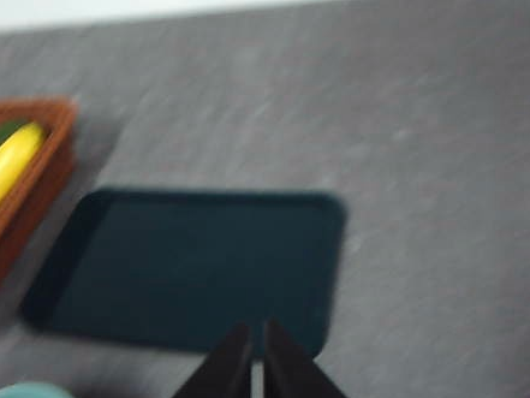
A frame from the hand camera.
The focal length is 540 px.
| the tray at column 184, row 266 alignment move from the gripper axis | Left by 0.060 metres, then down by 0.141 metres. |
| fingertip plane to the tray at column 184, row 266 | 0.309 metres. |
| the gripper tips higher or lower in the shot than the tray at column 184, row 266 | Lower. |
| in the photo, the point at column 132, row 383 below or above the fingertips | Below. |
